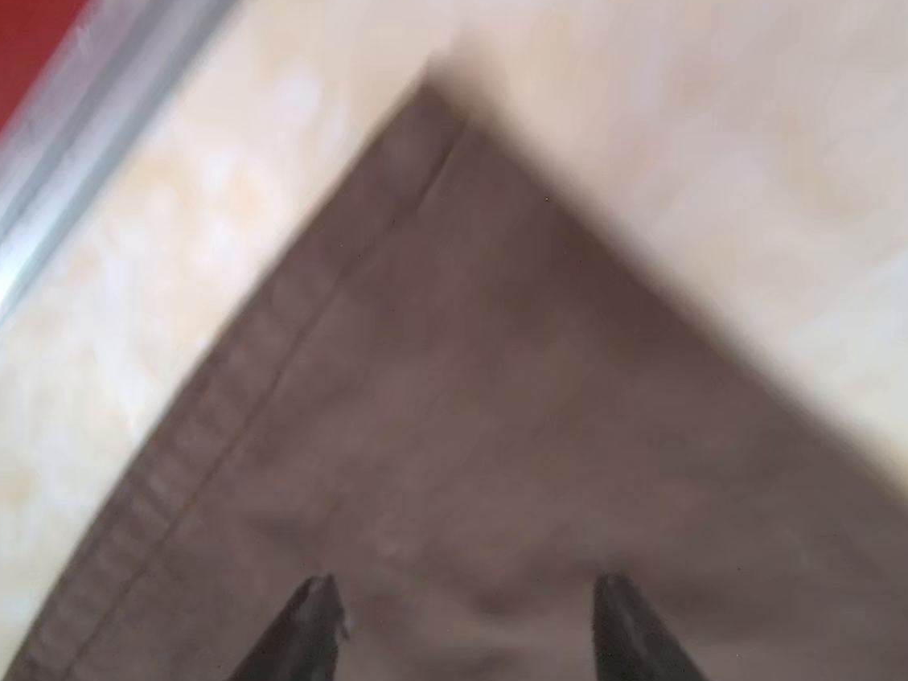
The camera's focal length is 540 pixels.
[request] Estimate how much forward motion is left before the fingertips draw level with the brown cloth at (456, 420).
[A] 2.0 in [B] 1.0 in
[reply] A
